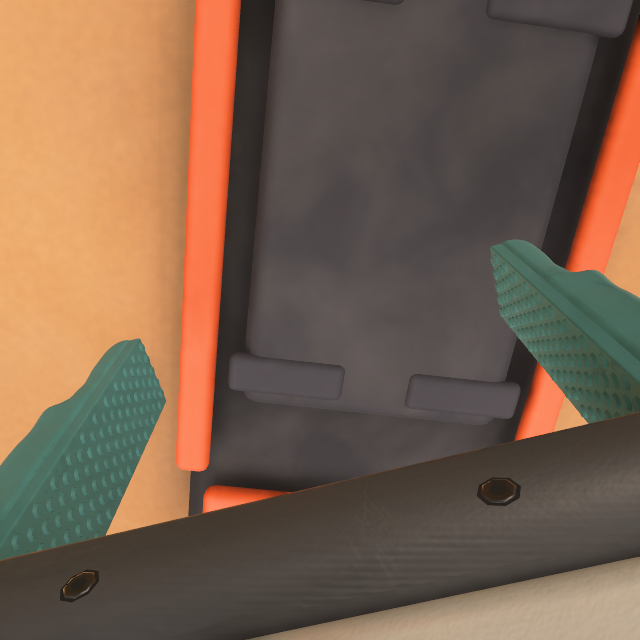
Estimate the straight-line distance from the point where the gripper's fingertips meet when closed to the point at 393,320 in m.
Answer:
0.045

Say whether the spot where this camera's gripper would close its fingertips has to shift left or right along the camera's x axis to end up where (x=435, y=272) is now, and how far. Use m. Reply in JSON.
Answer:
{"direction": "right", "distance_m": 0.042}

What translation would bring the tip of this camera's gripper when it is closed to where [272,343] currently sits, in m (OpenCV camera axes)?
(-0.018, 0.007, 0.039)

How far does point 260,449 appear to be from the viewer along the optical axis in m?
0.263

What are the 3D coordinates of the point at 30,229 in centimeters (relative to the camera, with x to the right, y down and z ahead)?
(-12.5, -3.9, 25.5)

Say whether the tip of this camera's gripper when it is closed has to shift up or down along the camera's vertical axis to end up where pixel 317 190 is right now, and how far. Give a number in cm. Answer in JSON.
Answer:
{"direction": "up", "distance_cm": 4.7}

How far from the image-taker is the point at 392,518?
0.219ft

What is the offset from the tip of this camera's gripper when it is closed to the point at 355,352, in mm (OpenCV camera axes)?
(13, 10, 40)

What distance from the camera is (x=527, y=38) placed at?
186 mm

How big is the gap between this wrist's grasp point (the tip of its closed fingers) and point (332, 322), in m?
0.036

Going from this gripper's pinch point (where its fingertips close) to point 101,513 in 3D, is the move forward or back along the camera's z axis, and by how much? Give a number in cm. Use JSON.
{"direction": "back", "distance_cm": 5.0}

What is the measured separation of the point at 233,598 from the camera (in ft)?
0.204

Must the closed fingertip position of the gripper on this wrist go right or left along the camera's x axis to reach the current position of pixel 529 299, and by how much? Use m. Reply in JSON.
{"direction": "right", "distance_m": 0.051}

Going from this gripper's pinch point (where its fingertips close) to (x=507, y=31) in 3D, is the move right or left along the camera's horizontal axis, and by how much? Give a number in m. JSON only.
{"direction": "right", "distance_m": 0.059}

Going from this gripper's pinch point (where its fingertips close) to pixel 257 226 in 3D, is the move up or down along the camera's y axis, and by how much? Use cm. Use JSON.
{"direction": "up", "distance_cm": 3.6}

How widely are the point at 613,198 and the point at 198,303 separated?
0.498ft

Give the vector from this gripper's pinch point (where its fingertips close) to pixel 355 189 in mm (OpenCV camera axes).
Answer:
(12, -47, 17)

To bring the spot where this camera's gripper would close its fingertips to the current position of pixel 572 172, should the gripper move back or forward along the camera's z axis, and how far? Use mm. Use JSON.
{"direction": "forward", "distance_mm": 34}

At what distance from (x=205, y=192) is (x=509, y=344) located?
0.126 meters

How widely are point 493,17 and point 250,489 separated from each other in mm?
205
